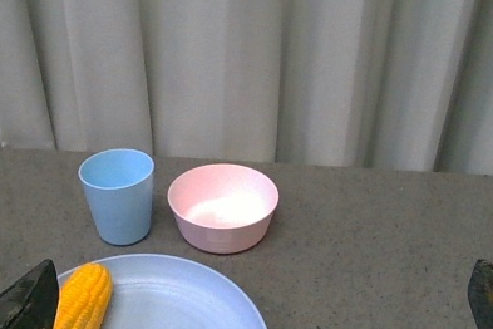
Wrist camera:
Give the along-axis distance from the fingertip plane to the corn. A rough figure will do. Answer: 0.23 metres
left or right to line up w/ the corn? Answer: left
In the picture from the camera on the wrist, what's the up/down difference between the corn and the gripper's direction line? A rough figure will do. Answer: 0.23 metres down
